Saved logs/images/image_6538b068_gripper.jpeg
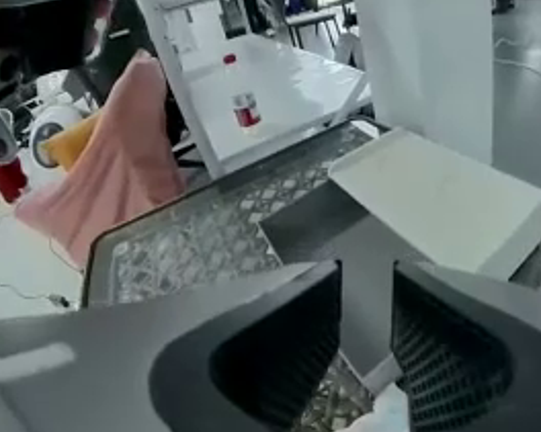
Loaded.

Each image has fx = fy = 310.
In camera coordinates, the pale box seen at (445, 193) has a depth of 318mm.
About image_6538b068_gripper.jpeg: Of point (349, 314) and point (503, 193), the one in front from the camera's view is point (503, 193).
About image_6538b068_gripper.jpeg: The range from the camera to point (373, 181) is 381mm.
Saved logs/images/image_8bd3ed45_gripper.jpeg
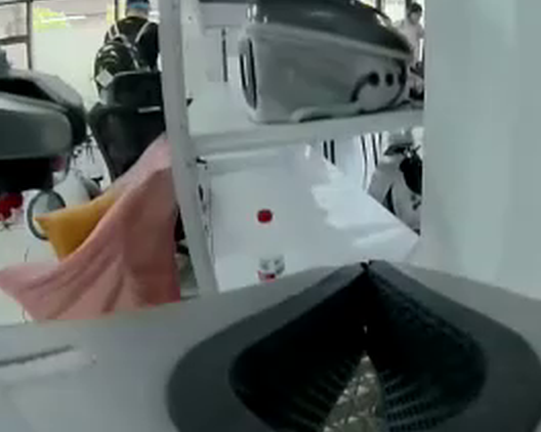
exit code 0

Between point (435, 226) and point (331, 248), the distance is 329mm.
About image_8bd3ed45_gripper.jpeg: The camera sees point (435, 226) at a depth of 594mm.
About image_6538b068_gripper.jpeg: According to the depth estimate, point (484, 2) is 448mm from the camera.
